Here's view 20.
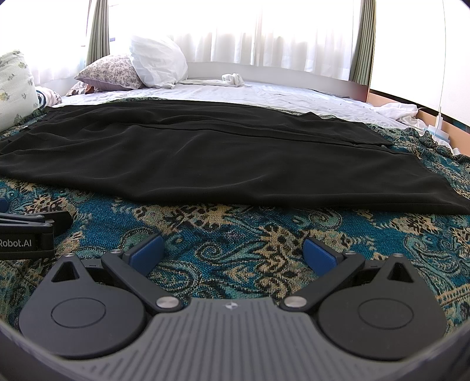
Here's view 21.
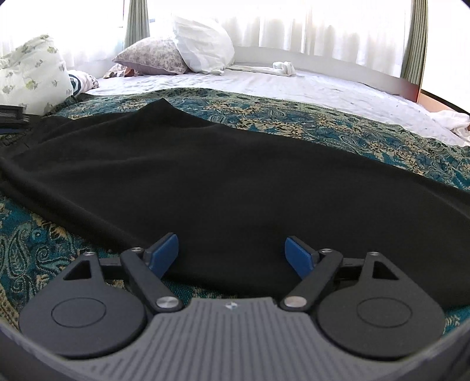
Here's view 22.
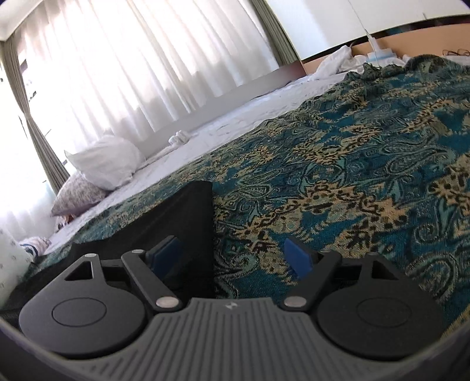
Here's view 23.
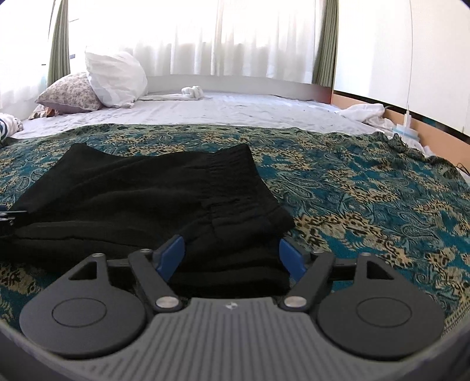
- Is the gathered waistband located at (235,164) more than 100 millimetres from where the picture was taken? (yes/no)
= yes
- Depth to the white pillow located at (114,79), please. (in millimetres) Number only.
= 901
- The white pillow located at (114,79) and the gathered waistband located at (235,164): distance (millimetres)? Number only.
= 1022
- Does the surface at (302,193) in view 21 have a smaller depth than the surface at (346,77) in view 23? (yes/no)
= yes
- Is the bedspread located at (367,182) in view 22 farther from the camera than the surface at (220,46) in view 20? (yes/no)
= no
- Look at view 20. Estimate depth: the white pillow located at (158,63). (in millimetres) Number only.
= 983
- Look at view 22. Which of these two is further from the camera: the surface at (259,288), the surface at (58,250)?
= surface at (58,250)
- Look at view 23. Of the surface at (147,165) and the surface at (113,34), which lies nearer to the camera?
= surface at (147,165)
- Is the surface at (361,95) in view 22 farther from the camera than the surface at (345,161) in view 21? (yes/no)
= yes
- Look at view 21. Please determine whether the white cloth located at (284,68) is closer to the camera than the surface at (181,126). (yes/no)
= no
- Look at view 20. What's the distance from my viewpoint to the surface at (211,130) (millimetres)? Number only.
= 340
